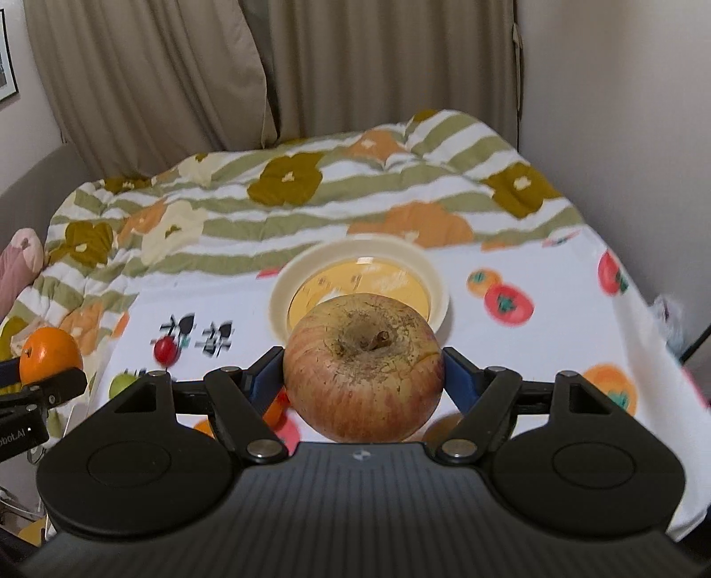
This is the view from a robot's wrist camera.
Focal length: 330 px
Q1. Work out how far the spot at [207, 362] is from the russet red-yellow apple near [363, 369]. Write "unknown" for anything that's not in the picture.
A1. The Euclidean distance from the spot at [207, 362] to the russet red-yellow apple near [363, 369] measures 12.2 inches.

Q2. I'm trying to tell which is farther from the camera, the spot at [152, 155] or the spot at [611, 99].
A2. Between the spot at [152, 155] and the spot at [611, 99], the greater distance from the camera belongs to the spot at [152, 155].

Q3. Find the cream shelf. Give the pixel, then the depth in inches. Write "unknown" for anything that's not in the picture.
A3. unknown

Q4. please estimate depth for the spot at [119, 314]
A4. The range from the camera to the spot at [119, 314] is 28.3 inches.

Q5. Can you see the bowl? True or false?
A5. True

